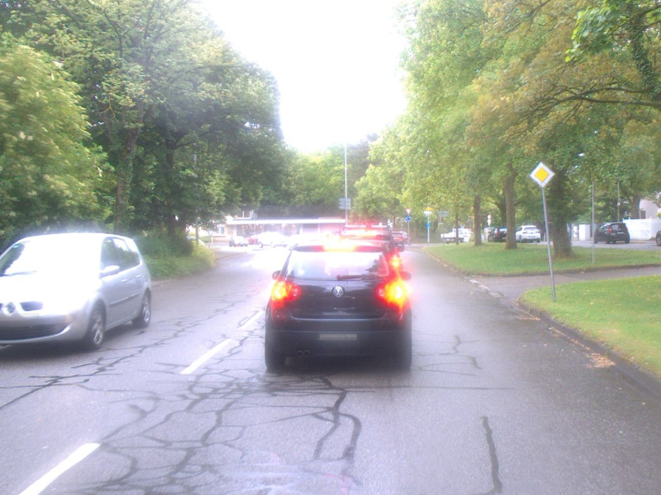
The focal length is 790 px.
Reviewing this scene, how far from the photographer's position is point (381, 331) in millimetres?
8757

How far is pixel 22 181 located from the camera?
17203 millimetres

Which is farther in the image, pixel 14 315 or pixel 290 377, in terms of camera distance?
pixel 14 315

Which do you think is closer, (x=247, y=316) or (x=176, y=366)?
(x=176, y=366)

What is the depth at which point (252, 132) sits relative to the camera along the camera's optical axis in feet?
119

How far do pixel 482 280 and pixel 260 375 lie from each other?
18235 millimetres

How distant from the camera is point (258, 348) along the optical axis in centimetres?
1140

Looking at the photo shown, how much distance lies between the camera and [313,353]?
8.87m

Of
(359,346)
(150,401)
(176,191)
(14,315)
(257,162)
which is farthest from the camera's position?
(257,162)

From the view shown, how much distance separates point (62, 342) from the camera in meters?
12.1

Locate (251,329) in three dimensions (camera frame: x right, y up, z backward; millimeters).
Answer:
(-1316, -1321, -13565)

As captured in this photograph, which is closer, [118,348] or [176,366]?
[176,366]

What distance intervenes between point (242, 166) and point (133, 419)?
29228mm

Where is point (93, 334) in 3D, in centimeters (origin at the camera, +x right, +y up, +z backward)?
(-337, -118, -1166)

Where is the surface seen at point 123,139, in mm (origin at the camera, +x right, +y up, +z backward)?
(-8552, 4250, -33675)

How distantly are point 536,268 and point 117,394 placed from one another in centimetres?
2281

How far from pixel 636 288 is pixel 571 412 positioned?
41.1ft

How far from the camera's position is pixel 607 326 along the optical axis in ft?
40.6

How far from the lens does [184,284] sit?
27664 mm

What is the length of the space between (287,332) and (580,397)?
3174 mm

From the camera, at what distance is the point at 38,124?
1752 centimetres

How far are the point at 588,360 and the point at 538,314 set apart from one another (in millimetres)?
5328

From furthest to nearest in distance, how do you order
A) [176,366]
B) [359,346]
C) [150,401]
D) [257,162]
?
[257,162] > [176,366] > [359,346] > [150,401]
